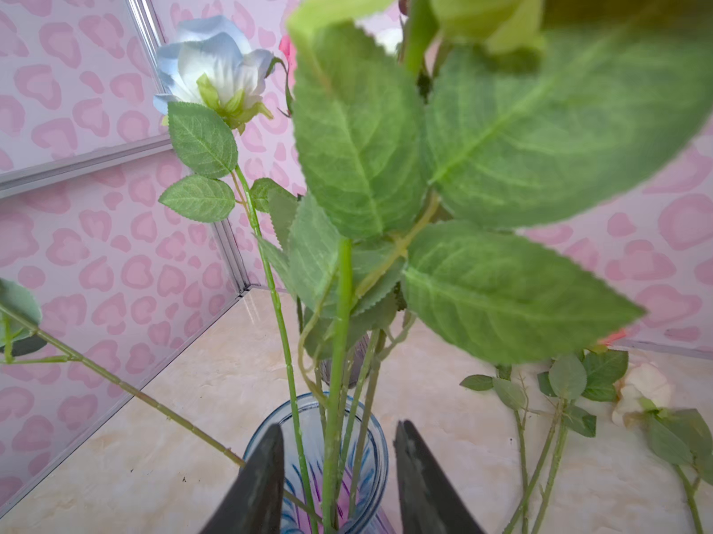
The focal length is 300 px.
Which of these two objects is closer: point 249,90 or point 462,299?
point 462,299

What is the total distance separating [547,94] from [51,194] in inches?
28.36

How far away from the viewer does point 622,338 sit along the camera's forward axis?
0.530 metres

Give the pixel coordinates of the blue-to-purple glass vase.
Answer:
(368, 451)

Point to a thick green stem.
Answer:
(341,361)

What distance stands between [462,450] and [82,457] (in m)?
0.598

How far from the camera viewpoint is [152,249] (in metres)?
0.653

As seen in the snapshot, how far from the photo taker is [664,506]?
0.336m

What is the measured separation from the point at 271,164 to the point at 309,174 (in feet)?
2.142

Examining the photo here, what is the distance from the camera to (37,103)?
1.521ft

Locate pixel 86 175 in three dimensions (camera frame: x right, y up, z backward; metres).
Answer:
(-0.509, 0.161, -0.531)

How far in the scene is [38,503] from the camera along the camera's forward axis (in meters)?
0.408

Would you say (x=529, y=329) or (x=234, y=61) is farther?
(x=234, y=61)

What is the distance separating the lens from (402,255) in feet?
0.264

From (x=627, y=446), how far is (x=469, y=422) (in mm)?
178

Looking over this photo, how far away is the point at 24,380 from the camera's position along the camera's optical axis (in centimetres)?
47.6

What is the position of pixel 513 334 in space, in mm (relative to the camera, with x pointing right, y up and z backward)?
(34, -14, -67)

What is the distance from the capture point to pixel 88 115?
1.731ft

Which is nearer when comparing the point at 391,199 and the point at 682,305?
the point at 391,199
